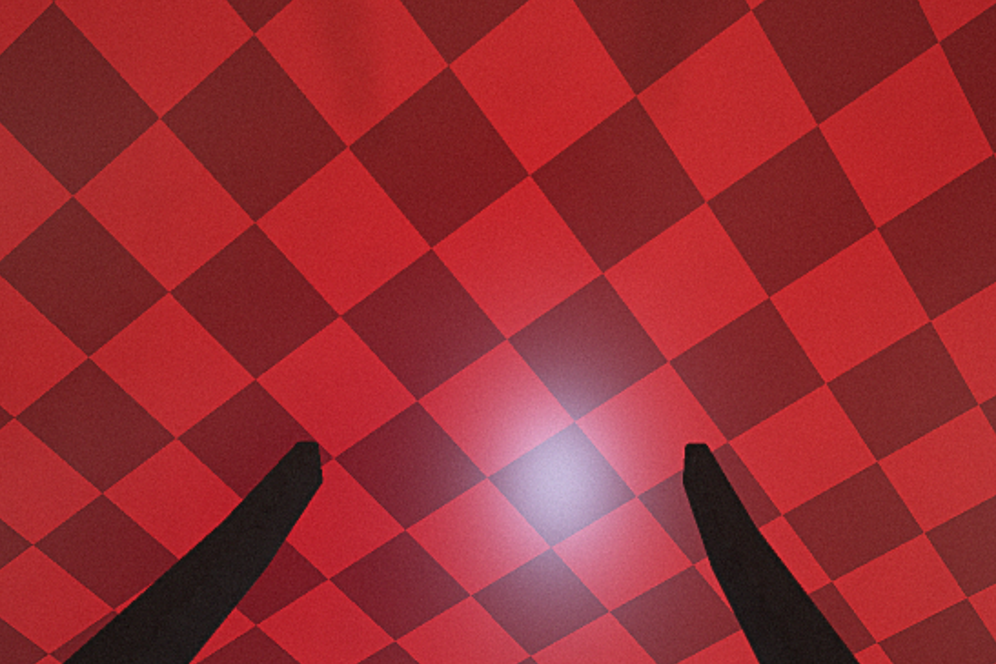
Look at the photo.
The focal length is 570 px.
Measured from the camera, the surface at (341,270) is 6.7 inches away.
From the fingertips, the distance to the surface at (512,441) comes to 3.2 inches.
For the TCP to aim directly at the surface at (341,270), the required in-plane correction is 2.1 inches to the left and 0.8 inches up.
